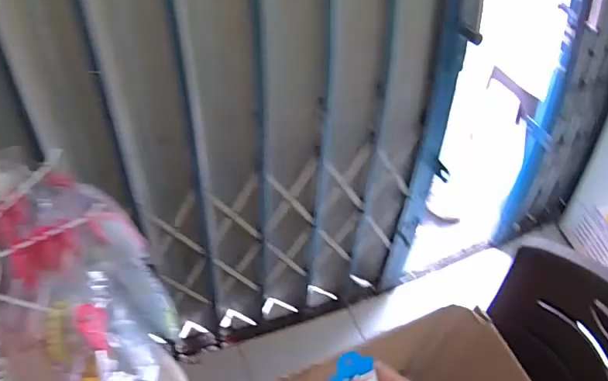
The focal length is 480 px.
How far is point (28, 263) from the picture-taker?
411 millimetres

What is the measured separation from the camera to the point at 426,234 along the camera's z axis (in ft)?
6.161

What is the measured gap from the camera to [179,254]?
112.8 centimetres

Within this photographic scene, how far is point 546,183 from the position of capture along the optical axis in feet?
5.390

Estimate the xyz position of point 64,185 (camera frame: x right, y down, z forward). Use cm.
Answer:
(-27.0, -0.8, 49.5)

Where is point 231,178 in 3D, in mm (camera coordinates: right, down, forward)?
(-161, -26, 1049)

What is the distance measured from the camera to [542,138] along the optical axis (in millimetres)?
1451

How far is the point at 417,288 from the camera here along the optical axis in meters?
1.607

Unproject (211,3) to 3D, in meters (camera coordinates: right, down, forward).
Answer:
(-0.150, -0.339, 0.812)

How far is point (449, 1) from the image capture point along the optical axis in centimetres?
94.2

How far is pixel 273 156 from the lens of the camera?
3.431 feet

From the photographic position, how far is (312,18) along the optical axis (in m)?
0.883
